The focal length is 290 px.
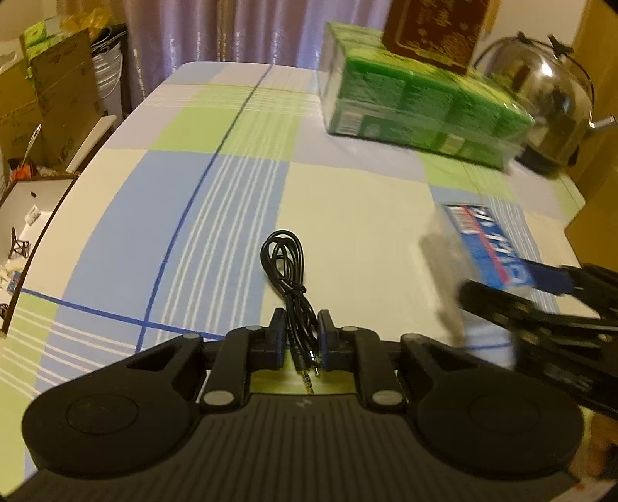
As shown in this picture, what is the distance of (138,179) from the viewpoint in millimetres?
229

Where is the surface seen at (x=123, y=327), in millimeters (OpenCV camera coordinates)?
(-116, 51, 153)

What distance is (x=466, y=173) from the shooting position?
311mm

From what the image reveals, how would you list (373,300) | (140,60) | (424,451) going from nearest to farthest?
(424,451) < (373,300) < (140,60)

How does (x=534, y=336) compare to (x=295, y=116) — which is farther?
(x=295, y=116)

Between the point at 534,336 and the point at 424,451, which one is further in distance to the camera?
the point at 534,336

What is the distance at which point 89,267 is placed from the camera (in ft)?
0.565

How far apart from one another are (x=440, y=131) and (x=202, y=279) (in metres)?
0.296

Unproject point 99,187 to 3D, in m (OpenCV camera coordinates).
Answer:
(-0.191, -0.055, 0.217)

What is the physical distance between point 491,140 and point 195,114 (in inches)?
14.50

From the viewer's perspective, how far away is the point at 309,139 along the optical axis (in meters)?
0.296

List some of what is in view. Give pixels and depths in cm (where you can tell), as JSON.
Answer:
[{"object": "coiled black audio cable", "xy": [284, 254]}, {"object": "box", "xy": [486, 235], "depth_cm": 17.2}, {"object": "checked tablecloth", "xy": [185, 216], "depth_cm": 21.2}]

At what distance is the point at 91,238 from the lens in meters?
0.186

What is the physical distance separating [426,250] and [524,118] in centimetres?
24.7

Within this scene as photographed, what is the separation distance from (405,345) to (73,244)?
0.241 metres

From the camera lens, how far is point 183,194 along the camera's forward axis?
0.741ft

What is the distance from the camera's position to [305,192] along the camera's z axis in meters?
0.245

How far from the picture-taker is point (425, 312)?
0.191m
